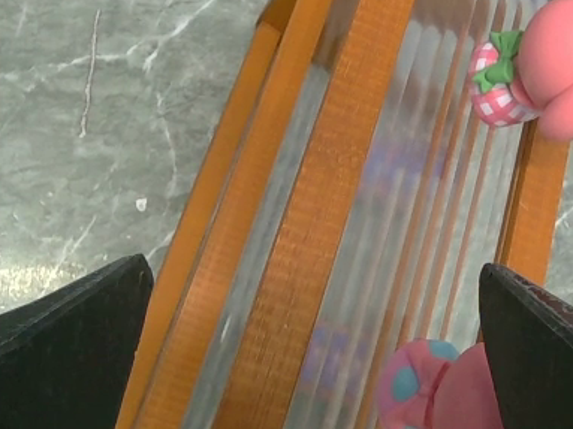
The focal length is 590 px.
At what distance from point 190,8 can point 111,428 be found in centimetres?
42.8

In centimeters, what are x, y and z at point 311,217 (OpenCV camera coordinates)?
(0.8, 0.1, 18.5)

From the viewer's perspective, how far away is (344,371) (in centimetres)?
19.6

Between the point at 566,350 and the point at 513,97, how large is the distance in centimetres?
13.5

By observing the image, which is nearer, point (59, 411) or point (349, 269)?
point (59, 411)

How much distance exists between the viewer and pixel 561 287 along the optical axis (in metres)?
0.592

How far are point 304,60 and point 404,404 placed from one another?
0.737ft

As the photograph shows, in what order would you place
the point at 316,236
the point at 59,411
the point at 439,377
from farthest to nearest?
the point at 316,236
the point at 439,377
the point at 59,411

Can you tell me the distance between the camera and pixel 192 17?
496 millimetres

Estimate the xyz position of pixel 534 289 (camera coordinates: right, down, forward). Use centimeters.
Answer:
(5.1, 1.6, 11.8)

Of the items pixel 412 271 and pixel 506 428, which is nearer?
pixel 506 428

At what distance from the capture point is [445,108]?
0.731 feet

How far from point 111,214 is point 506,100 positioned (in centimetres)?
32.5

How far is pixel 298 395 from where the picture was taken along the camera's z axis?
189mm

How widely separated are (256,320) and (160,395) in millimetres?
137

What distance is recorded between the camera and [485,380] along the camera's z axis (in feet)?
0.473

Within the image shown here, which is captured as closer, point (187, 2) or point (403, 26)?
point (403, 26)

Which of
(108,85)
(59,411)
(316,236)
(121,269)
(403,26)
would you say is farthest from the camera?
(108,85)

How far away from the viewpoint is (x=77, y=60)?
0.458 metres

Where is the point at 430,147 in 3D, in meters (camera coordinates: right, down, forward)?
(0.055, -0.026, 0.220)

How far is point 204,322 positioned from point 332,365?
0.390ft

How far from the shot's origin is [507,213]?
218 mm

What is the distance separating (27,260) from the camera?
1.399 ft
